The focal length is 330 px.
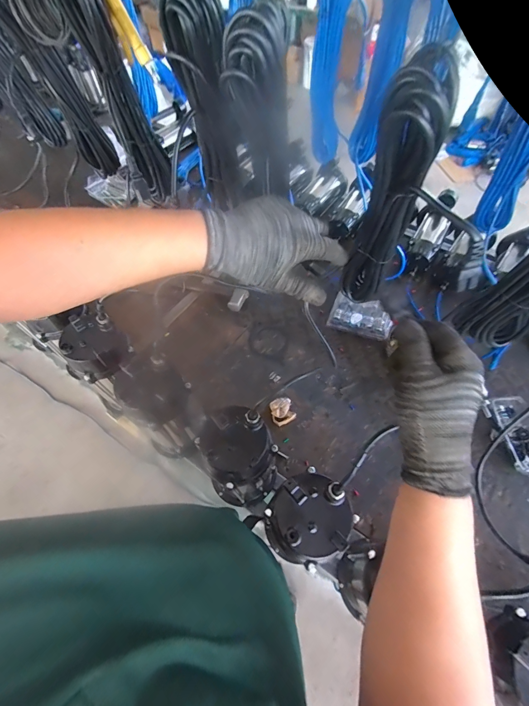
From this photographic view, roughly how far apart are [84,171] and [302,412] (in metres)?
0.821

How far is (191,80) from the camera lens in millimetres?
443

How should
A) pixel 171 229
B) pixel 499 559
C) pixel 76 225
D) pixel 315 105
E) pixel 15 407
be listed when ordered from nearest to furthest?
pixel 76 225 < pixel 171 229 < pixel 499 559 < pixel 315 105 < pixel 15 407

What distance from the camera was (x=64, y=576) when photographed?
0.237m

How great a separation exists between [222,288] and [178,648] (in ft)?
2.946

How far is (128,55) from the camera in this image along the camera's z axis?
54.2cm

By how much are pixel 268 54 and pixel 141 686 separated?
0.556 meters

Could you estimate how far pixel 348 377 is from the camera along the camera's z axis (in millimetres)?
863

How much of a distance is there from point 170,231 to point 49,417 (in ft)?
5.748

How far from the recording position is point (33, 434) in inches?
63.85

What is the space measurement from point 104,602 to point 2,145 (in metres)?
1.948

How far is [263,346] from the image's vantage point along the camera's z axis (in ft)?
3.004

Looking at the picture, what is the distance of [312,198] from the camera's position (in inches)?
44.32

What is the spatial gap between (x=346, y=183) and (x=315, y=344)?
2.128 ft

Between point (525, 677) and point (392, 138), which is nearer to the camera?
point (392, 138)

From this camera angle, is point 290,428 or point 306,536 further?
point 290,428

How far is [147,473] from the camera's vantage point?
4.884ft

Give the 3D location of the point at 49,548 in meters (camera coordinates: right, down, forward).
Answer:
(-0.165, 0.150, 0.250)

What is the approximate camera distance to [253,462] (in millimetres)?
542

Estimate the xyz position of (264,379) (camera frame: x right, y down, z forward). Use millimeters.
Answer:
(-1, 68, 856)

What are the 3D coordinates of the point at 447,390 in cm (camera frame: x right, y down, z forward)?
(15.8, 3.3, 28.1)

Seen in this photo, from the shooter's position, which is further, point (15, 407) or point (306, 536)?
point (15, 407)

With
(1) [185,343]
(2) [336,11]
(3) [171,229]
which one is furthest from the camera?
(1) [185,343]
